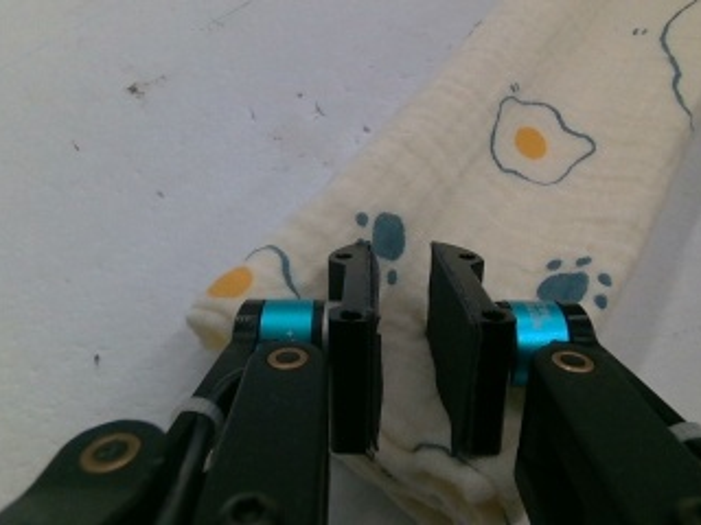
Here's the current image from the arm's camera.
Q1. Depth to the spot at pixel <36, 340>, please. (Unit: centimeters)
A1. About 11.3 cm from the camera.

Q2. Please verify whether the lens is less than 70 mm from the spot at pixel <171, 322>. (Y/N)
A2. N

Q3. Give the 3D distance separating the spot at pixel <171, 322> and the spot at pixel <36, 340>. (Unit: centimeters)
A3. Around 3.1 cm, point to point.

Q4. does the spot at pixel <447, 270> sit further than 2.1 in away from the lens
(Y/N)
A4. Y

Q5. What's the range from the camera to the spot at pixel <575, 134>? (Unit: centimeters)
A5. Depth: 14.0 cm.

